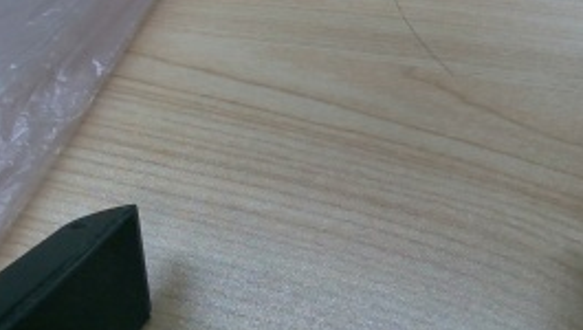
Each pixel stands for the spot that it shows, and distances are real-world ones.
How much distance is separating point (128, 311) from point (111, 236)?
0.015m

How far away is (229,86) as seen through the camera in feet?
0.408

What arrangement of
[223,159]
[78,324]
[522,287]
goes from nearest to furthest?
[78,324] → [522,287] → [223,159]

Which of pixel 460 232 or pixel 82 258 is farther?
pixel 460 232

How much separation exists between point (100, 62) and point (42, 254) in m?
0.073

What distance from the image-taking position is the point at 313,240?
0.102 meters

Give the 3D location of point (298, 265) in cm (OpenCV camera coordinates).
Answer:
(0.2, 2.1, 9.9)

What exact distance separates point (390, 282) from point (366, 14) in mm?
76

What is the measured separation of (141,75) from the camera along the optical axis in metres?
0.128

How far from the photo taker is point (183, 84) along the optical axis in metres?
0.126

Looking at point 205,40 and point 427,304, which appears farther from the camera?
point 205,40

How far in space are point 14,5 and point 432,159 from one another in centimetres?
12.4

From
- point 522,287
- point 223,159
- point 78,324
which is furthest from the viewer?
point 223,159

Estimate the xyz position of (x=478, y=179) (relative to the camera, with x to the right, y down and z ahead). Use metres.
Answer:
(0.043, 0.003, 0.106)

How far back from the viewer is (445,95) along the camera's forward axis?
4.65 inches

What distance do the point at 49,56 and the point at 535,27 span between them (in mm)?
131

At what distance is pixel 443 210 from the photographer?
103 mm

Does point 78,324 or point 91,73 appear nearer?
point 78,324

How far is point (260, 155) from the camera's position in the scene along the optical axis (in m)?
0.113

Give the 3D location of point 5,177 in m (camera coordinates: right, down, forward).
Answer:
(-0.065, 0.003, 0.116)

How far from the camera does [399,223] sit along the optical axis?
102 millimetres

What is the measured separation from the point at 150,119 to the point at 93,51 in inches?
1.14

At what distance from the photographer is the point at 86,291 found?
70 millimetres
